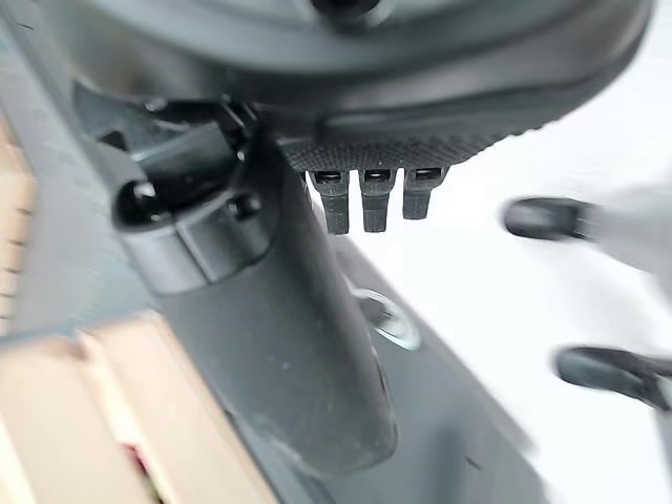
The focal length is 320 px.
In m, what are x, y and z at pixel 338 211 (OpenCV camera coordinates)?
(0.002, -0.027, 0.169)

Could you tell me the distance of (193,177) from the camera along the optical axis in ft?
0.185

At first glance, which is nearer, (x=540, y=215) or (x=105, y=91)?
(x=105, y=91)

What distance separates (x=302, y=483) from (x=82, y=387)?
0.651 ft

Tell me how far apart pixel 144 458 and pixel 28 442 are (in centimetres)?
7.7

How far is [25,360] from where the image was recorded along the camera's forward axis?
248mm

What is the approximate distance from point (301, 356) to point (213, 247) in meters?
0.034

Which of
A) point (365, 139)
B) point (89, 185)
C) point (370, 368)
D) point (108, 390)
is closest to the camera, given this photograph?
point (365, 139)

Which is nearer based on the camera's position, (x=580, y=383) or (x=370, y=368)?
(x=370, y=368)

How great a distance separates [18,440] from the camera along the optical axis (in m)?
0.212

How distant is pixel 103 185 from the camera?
1.266 feet

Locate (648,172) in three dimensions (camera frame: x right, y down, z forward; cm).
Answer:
(43.7, -12.3, 43.6)

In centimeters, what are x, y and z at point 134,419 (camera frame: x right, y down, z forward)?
(-16.6, 13.2, 26.1)

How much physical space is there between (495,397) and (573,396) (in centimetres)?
11.7

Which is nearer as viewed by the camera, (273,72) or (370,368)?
(273,72)

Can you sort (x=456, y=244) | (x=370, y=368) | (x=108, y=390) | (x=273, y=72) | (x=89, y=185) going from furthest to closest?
1. (x=456, y=244)
2. (x=89, y=185)
3. (x=108, y=390)
4. (x=370, y=368)
5. (x=273, y=72)

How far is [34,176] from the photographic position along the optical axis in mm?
468

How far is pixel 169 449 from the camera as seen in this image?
0.259 metres

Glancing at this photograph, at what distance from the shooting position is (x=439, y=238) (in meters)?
0.579

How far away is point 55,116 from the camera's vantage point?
42.5 centimetres

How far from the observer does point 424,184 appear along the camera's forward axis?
127 mm

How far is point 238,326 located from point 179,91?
4.3cm
